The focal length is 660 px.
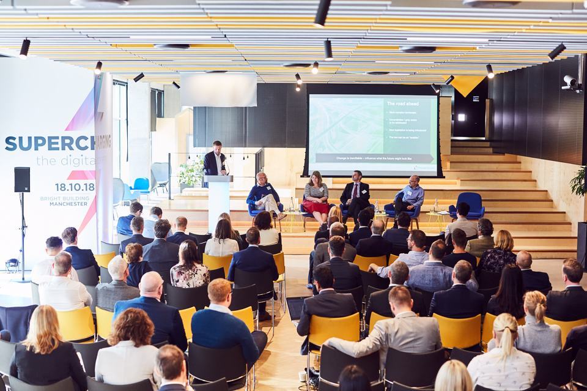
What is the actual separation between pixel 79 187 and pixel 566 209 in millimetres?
9300

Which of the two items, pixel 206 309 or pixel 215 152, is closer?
pixel 206 309

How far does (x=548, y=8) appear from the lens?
585 cm

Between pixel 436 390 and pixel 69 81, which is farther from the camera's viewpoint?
pixel 69 81

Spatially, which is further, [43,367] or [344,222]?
[344,222]

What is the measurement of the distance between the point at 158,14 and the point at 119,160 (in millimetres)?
12796

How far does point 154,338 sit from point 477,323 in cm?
257

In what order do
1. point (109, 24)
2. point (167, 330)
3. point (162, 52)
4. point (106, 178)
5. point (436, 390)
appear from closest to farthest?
1. point (436, 390)
2. point (167, 330)
3. point (109, 24)
4. point (162, 52)
5. point (106, 178)

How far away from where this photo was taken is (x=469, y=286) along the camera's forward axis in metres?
5.97

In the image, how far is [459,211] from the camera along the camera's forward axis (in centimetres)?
888

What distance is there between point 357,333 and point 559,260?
25.4 feet

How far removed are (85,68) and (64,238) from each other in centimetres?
458

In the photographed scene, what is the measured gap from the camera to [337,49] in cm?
870

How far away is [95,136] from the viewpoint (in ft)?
33.3

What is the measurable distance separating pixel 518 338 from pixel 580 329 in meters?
0.56

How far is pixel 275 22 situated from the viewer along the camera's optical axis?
21.4 ft

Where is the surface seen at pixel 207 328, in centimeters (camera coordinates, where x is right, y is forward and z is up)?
(-59, 454, -92)

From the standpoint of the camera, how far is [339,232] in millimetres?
7414

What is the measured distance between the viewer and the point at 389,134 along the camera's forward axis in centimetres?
1394

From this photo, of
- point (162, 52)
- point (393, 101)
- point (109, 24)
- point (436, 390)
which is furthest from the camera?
point (393, 101)

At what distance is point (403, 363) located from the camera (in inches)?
172

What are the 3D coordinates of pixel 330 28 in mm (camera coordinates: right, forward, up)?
(386, 6867, 1743)

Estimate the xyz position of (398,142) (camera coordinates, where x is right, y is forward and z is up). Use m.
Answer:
(2.22, 13.92, 1.11)
